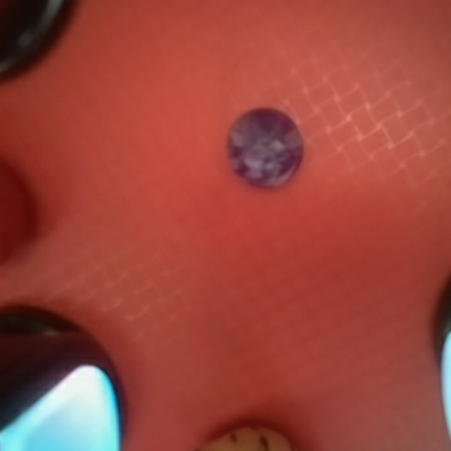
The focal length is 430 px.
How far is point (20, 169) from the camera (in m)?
0.171
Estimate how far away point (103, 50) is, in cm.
16.3
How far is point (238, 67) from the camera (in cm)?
15.9
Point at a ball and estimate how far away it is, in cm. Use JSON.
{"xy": [263, 147], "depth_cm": 13.5}
